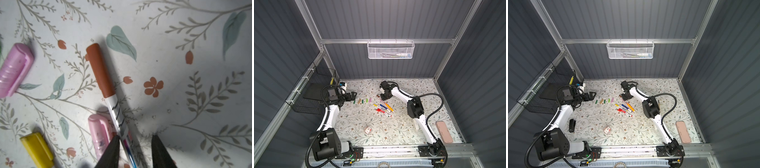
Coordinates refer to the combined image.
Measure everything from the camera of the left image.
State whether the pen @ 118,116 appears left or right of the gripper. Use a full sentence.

For alignment with the pen @ 118,116, the direction of travel is left.

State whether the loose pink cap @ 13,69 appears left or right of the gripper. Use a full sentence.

For alignment with the loose pink cap @ 13,69, the direction of travel is left.

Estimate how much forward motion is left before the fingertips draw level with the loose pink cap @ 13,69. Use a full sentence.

The fingertips would draw level with the loose pink cap @ 13,69 after a forward move of 3 cm.

